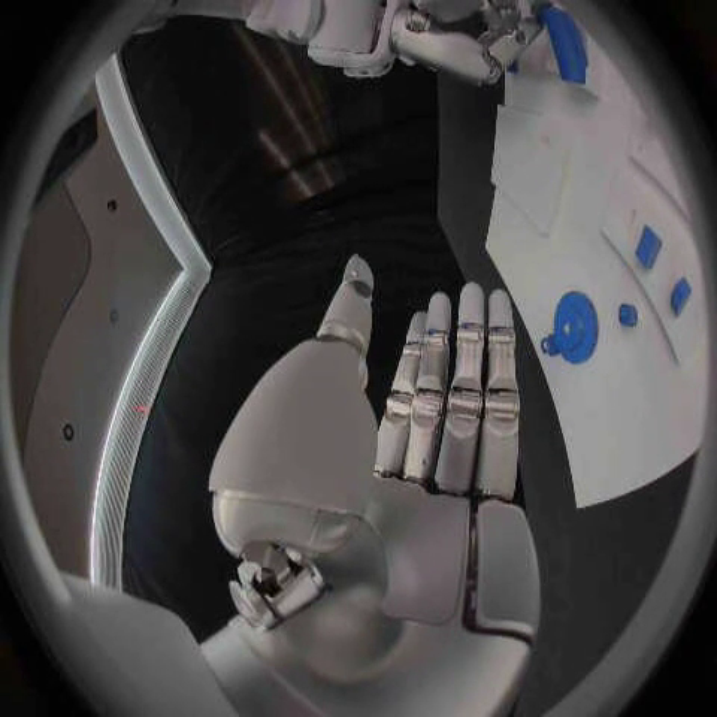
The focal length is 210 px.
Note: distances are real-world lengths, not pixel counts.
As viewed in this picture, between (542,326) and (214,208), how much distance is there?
1.83m

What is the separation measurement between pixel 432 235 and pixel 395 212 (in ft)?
0.85

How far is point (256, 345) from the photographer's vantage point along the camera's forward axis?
0.97m

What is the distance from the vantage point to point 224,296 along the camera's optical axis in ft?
4.19

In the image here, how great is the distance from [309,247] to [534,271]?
118.8 centimetres

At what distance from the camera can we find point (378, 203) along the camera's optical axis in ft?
3.33

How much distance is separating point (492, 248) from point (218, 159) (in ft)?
5.05

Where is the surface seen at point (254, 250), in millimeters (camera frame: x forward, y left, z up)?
(1351, 821, 666)

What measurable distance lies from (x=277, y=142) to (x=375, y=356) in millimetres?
1069

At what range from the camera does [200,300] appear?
1410mm

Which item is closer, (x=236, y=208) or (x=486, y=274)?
(x=486, y=274)

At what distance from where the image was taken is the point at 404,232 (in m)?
0.98

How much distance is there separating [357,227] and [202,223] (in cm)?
129.9

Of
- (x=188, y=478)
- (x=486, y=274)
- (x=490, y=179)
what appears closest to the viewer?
(x=490, y=179)

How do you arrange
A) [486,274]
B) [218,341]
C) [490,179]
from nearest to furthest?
[490,179], [486,274], [218,341]

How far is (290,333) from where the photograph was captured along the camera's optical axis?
0.93m

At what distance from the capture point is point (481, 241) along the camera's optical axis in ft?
1.16

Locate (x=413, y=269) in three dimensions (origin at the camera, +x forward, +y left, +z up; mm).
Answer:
(869, -229, 322)

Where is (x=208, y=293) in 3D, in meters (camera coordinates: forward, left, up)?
(1.409, 1.304, 0.445)

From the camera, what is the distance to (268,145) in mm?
826

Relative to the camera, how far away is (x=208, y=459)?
2.613 feet

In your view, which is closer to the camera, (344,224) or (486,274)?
(486,274)

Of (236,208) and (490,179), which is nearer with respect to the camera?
(490,179)
